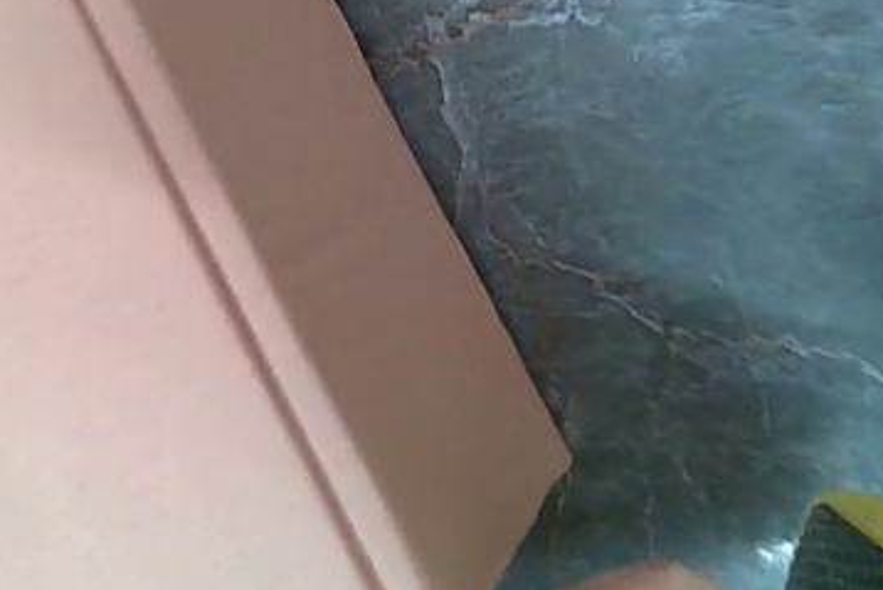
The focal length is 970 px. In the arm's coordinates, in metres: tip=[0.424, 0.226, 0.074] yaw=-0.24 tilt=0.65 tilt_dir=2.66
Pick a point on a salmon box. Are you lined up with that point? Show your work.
Salmon box: pixel (102, 292)
Going straight down, the gripper lands at: (556, 326)
Offset right in the image ≈ -0.045 m
Offset up in the image ≈ 0.008 m
Image right, in the arm's axes = (cos(yaw), sin(yaw)) = (cos(-0.24), sin(-0.24)) = (0.971, -0.238)
Image up, in the arm's axes = (-sin(yaw), cos(yaw)) = (0.238, 0.971)
Move = offset right · image right + offset up · image up = -0.045 · (0.971, -0.238) + 0.008 · (0.238, 0.971) = (-0.042, 0.018) m
Goal = tip + move = (0.424, 0.226) + (-0.042, 0.018) = (0.382, 0.244) m
Length of the move = √((-0.042)² + 0.018²) = 0.046 m
Lined up (within 0.02 m)? 0.046 ≥ 0.02, so no
